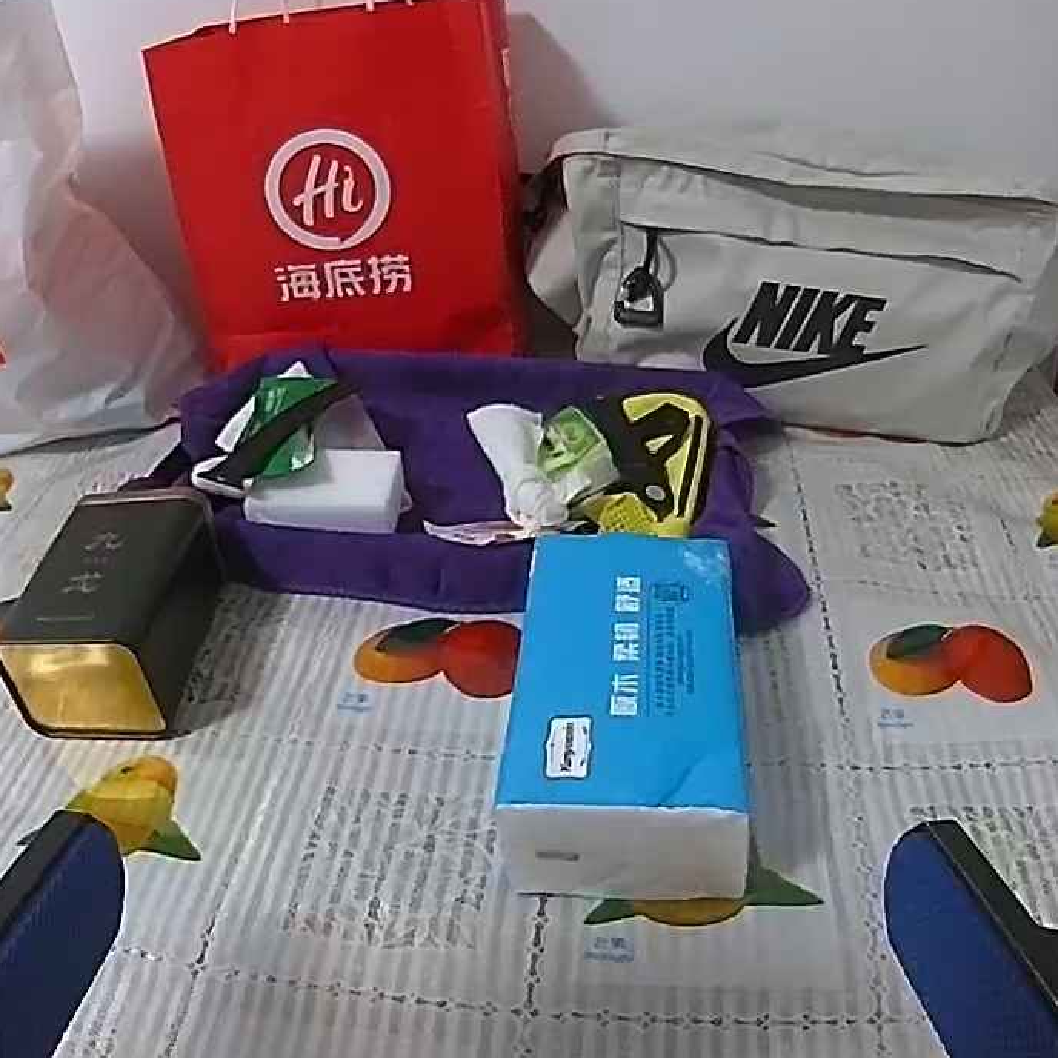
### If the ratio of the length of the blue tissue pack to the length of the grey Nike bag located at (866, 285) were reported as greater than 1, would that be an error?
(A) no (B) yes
B

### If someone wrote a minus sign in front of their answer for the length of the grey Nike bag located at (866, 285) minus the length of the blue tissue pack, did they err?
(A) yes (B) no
A

